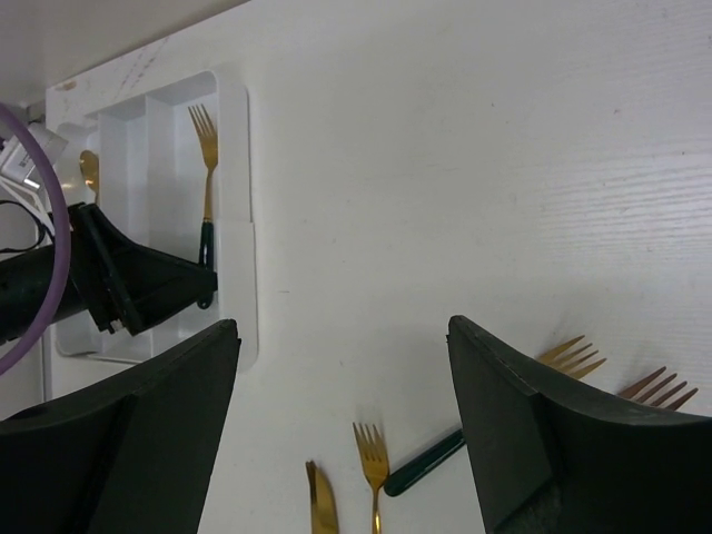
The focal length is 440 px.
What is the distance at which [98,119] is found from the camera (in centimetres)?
48.6

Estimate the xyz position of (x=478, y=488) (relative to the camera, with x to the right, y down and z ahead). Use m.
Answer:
(0.031, 0.057, 0.113)

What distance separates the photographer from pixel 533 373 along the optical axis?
3.61 inches

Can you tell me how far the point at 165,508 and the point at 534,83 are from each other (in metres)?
0.30

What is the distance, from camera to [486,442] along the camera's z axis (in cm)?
10.4

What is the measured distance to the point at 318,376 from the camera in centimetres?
37.2

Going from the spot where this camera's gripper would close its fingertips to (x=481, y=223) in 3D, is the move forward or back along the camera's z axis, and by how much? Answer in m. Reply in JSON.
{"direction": "forward", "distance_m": 0.156}

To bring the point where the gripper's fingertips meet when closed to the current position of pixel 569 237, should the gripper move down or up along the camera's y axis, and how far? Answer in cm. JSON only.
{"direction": "up", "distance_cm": 4.0}

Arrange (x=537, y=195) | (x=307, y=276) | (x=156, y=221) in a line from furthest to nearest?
1. (x=156, y=221)
2. (x=307, y=276)
3. (x=537, y=195)

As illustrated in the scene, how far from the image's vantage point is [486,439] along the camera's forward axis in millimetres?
104

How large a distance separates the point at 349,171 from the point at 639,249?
21.0 cm

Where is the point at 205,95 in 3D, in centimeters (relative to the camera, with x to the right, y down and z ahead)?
(-14.9, -17.1, 42.7)

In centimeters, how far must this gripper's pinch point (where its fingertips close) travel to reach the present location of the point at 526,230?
19.0

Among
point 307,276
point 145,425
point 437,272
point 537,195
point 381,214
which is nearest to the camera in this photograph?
point 145,425

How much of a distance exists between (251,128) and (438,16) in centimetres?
18.8

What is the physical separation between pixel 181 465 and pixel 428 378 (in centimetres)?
24.5

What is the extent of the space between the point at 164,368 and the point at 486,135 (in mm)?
270

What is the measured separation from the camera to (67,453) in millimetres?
62

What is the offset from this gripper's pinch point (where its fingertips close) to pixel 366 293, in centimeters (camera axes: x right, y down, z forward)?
(1.2, -0.1, 20.0)

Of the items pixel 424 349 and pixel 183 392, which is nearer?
pixel 183 392

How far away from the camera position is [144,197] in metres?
0.48

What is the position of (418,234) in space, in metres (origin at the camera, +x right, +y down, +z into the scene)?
(0.045, -0.027, 0.328)

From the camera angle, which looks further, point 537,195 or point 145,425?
point 537,195

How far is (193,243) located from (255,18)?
220 mm

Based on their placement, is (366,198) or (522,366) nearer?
(522,366)

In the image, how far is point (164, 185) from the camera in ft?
1.45

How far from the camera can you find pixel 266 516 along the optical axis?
40.1cm
